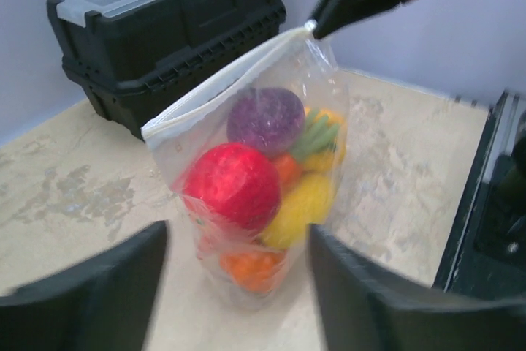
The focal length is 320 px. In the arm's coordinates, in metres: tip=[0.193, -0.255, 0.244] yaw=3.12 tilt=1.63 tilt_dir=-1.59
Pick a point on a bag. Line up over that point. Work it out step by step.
Bag: pixel (245, 142)
Going straight down, the gripper lands: below the image
Offset right in the image ~ -0.003 m
Offset up in the image ~ 0.123 m
Image right, in the arm's axes = (cos(yaw), sin(yaw)) = (cos(3.12), sin(3.12)) = (-1.000, 0.022)
Image up, in the arm's axes = (-sin(yaw), cos(yaw)) = (-0.022, -1.000)
Move = offset right * image right + offset up * image up = -0.003 * (-1.000, 0.022) + 0.123 * (-0.022, -1.000) = (0.000, -0.123) m
Goal = tip + move = (0.193, -0.255) + (0.000, -0.123) = (0.193, -0.378) m
Length of the move = sqrt(0.000**2 + (-0.123)**2) = 0.123 m
Lined up before the move (within 0.02 m)? 0.123 >= 0.02, so no
